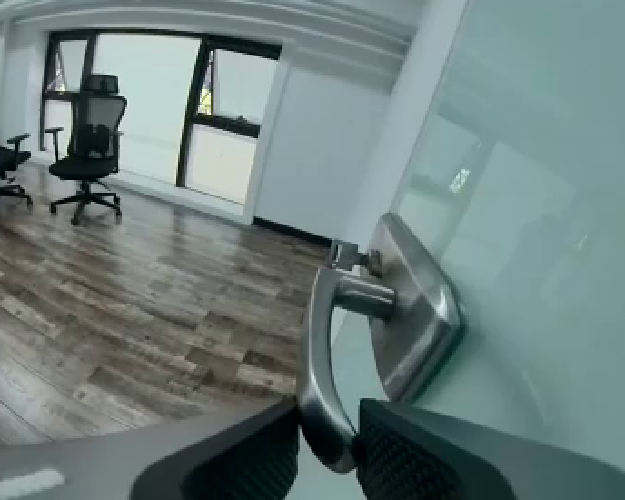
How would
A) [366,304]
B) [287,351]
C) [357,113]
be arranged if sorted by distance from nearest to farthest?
1. [366,304]
2. [287,351]
3. [357,113]

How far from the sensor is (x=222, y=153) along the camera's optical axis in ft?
8.48

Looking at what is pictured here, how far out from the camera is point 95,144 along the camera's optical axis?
6.235 ft

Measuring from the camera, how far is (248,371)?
3.867ft

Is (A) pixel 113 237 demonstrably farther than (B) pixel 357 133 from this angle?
No

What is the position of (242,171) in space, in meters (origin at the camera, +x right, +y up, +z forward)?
(-0.688, 0.769, 2.621)

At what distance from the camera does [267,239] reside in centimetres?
243.9

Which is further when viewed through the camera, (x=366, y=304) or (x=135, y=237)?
(x=135, y=237)

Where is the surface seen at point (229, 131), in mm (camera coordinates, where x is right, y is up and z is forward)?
(-796, 1135, 2493)

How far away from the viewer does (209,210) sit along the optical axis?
259.2 cm

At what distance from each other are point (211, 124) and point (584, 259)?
2904 millimetres

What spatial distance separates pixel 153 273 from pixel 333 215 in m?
1.56

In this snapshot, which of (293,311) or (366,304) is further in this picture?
(293,311)

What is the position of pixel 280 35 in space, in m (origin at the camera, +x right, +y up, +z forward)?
(-0.280, 1.781, 1.967)

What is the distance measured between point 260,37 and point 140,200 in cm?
184.7

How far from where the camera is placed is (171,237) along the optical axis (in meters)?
2.02

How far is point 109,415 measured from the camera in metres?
0.80

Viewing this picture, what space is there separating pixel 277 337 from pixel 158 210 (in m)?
1.79

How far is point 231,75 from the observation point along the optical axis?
7.579 ft

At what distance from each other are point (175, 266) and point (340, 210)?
1.46 m

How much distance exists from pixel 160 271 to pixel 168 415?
0.98m

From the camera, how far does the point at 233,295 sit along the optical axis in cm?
163.0

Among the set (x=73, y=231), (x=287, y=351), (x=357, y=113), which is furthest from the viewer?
(x=357, y=113)
